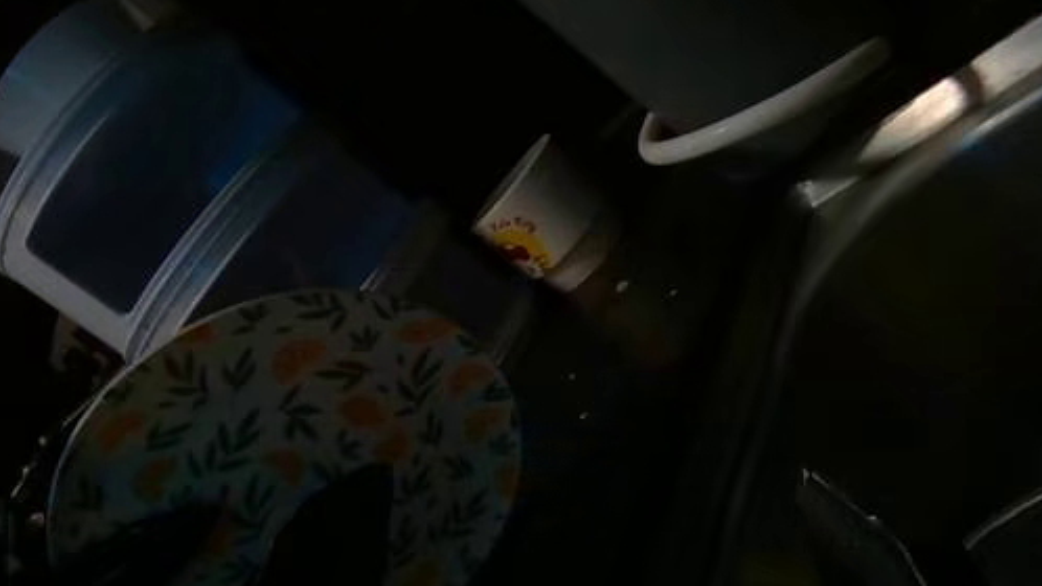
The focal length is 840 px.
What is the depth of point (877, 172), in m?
0.396
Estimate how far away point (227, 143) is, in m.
0.574
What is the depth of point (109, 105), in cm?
53.1
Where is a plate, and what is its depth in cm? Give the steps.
Pixel: (283, 394)
Edges: (56, 475), (516, 484)
Size in the image = sqrt((516 - 56)**2 + (484 - 475)**2) = 460 px
Physical size ~ 19.6 cm
Distance = focal length * physical size / size in the image = 840 * 19.6 / 460 = 35.8 cm
